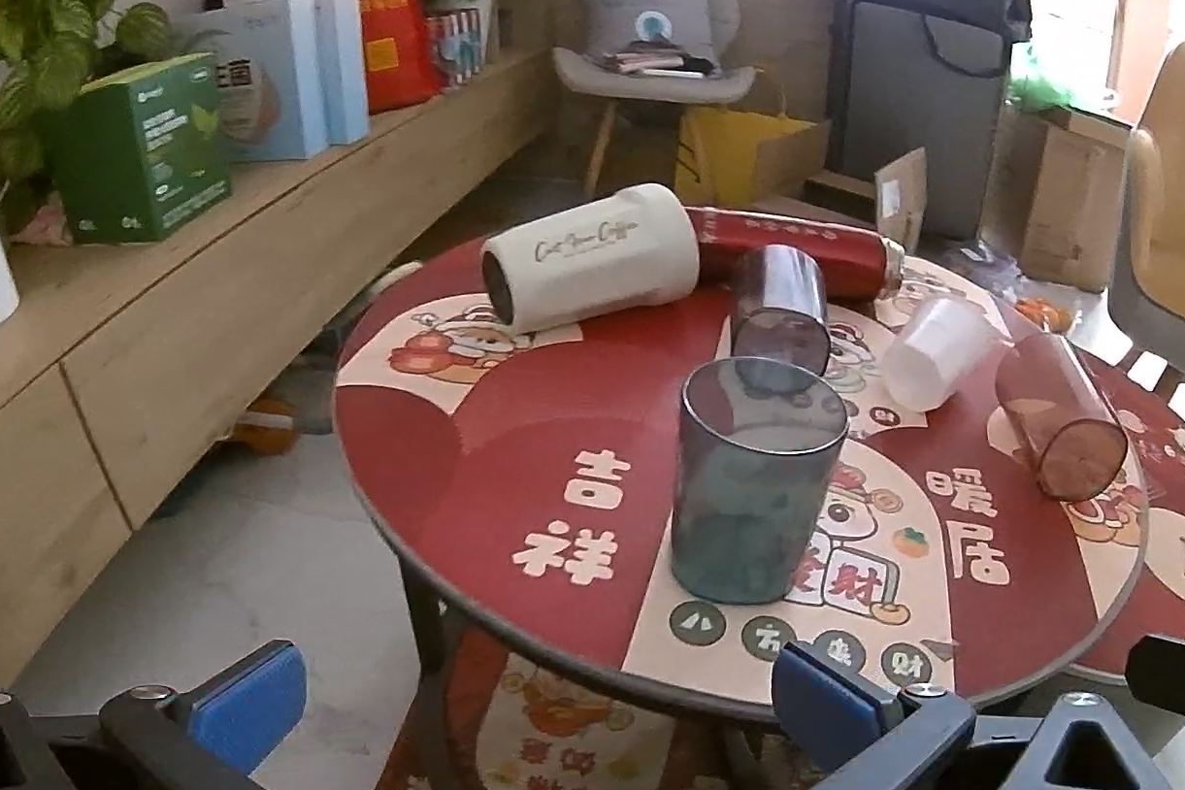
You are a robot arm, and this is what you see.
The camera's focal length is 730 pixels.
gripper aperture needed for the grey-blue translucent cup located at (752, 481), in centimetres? 6.1 centimetres
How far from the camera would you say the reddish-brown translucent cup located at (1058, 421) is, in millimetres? 327 millimetres
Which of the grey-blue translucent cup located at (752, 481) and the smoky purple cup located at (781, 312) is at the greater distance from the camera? The smoky purple cup
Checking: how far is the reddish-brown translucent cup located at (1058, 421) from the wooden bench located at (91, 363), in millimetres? 759 millimetres
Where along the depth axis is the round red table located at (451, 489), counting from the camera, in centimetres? 37.1 centimetres
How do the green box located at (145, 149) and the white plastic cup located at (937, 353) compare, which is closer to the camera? The white plastic cup
